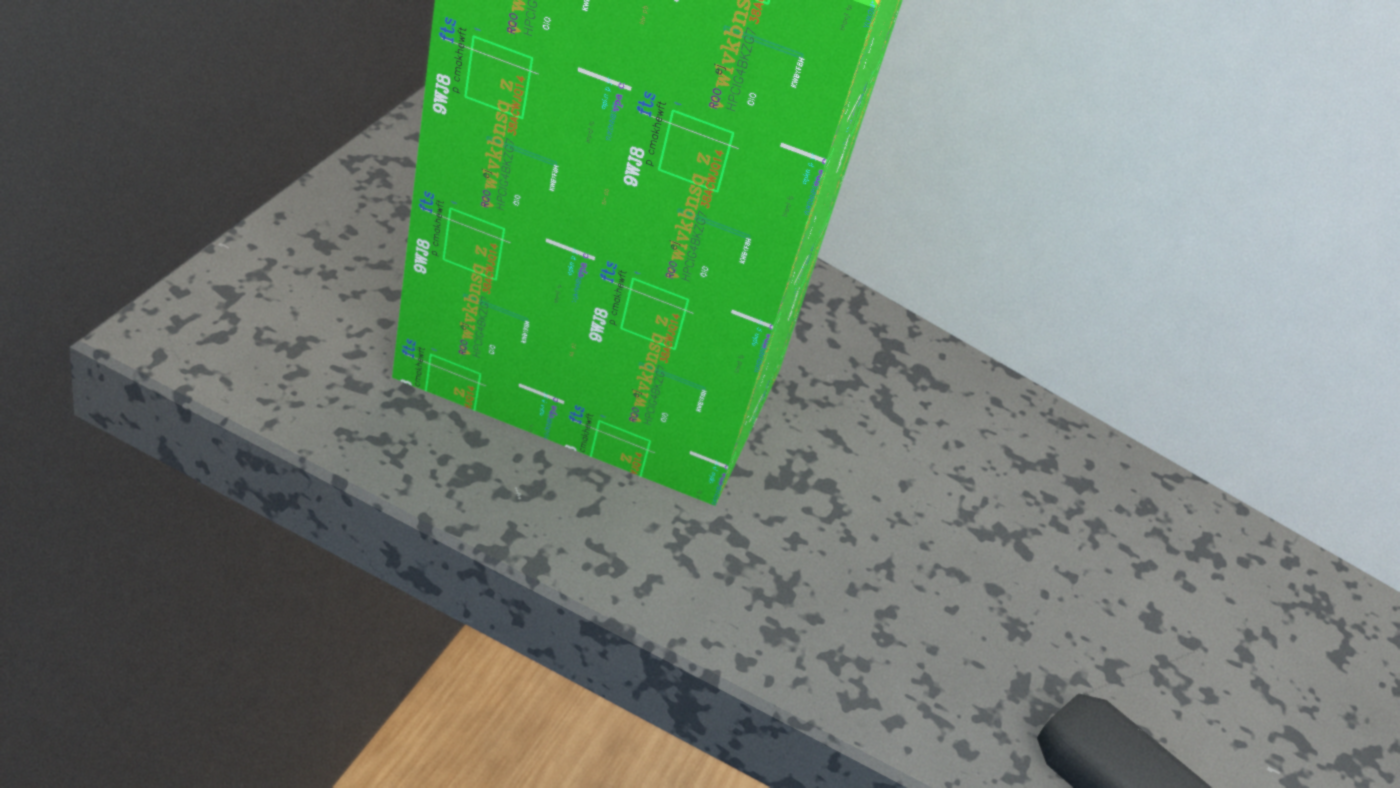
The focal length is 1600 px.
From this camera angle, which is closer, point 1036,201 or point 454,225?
point 454,225

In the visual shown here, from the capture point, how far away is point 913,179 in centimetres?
50.1

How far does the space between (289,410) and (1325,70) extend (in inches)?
11.33

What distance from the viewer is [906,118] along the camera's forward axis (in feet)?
1.614

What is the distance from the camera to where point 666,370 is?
1.368 feet

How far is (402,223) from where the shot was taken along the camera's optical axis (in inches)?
19.82

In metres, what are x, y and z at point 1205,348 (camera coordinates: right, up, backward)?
(0.149, 0.013, -0.473)

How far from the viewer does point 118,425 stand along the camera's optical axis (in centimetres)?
44.8

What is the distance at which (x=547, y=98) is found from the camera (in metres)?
0.378

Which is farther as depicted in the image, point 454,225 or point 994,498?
point 994,498

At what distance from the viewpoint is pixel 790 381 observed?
0.488 meters

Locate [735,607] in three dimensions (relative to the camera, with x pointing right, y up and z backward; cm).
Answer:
(0.9, -5.6, -41.7)

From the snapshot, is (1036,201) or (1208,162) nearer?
(1208,162)

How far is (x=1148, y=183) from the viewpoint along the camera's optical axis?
458 millimetres

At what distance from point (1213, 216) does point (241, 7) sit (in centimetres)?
44.2

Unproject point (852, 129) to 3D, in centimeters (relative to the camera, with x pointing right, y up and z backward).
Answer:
(3.9, 6.7, -40.6)

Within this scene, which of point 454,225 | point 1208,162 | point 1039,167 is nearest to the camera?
point 454,225

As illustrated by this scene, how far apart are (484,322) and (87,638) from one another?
0.501m

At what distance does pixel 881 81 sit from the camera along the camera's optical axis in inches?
19.31

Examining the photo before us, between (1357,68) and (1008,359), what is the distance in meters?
0.144

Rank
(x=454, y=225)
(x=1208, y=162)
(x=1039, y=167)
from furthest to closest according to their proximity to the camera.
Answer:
(x=1039, y=167) > (x=1208, y=162) > (x=454, y=225)

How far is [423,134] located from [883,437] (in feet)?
0.547

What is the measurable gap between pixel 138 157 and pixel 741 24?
1.355 feet
